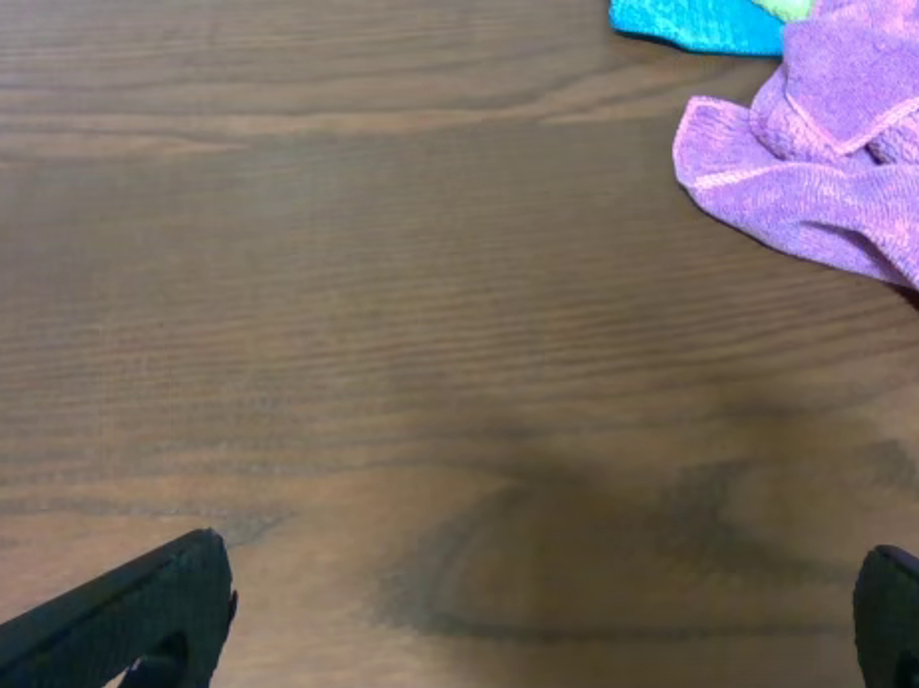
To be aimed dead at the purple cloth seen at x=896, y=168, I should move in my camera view up.
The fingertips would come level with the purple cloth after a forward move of 18 cm.
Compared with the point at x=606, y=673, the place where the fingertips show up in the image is higher.
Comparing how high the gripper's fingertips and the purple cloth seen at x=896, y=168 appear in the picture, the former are lower.
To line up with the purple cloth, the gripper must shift right.
